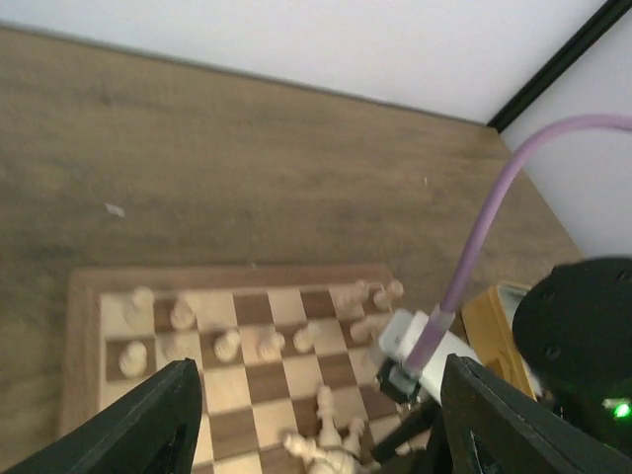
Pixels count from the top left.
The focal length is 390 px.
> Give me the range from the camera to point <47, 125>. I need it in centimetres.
roughly 36.0 cm
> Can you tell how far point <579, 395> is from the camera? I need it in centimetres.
roughly 13.1 cm
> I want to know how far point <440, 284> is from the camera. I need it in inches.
roughly 18.6 in
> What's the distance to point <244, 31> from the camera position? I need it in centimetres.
roughly 52.5 cm
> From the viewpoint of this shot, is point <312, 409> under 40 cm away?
yes
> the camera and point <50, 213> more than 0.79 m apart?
no
